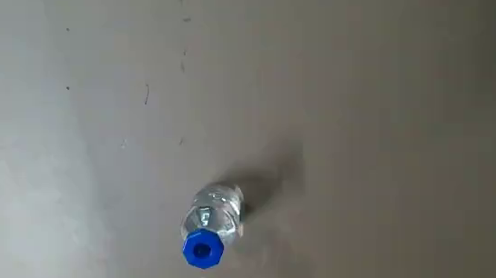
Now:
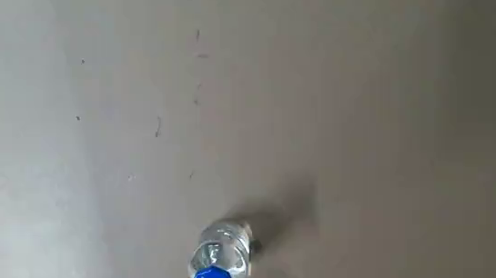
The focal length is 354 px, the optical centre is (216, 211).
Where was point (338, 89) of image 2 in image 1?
[323, 49]
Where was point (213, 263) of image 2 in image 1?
[204, 225]
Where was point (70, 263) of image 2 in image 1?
[71, 229]
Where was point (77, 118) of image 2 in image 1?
[67, 88]
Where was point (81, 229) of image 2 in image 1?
[78, 196]
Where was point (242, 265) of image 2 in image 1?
[232, 227]
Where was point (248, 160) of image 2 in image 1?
[236, 124]
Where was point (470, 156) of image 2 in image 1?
[454, 113]
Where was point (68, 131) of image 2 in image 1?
[58, 100]
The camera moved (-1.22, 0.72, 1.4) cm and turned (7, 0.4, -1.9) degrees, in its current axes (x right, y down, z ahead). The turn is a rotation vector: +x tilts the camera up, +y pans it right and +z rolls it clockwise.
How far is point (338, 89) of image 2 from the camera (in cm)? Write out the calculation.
Same point in image 1: (323, 49)
Lens distortion: small
Without the rotation = (323, 49) rotated by (-7, -0.4, 1.9) degrees = (320, 102)
Disparity in x = 320 - 338 = -18 px
Pixels from centre = 320 - 216 = 104 px
Depth = (focal length * move right - pixels from centre * move ahead) / disparity = (354 * (-1.22) - 104 * 1.4) / (-18) = (-431.88 - 145.6) / (-18) = -577.48 / (-18) = 32.1 cm
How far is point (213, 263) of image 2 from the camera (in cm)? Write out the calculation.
Same point in image 1: (204, 225)
Lens distortion: small
Without the rotation = (204, 225) rotated by (-7, -0.4, 1.9) degrees = (200, 268)
Disparity in x = 200 - 213 = -13 px
Pixels from centre = 200 - 216 = -16 px
Depth = (focal length * move right - pixels from centre * move ahead) / disparity = (354 * (-1.22) - (-16) * 1.4) / (-13) = (-431.88 - (-22.4)) / (-13) = -409.48 / (-13) = 31.5 cm
